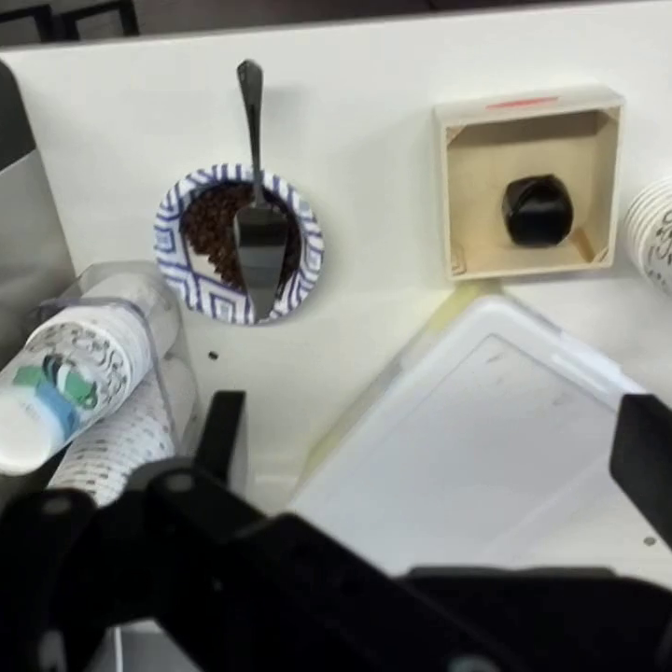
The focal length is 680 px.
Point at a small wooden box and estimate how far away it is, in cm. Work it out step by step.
Location: (476, 185)
Edges: (527, 94), (542, 272)
Size in the image = √((542 - 527)² + (272 - 94)²) = 179 px
Real size ≈ 15.1 cm
Depth = focal length · real size / size in the image = 680 · 15.1 / 179 = 57.4 cm
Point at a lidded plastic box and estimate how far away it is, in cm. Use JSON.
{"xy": [463, 430], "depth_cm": 60.2}
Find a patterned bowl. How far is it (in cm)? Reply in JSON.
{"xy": [205, 291], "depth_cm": 69.0}
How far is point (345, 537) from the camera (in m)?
0.671
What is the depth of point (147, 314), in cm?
65.6
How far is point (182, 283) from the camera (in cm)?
68.9
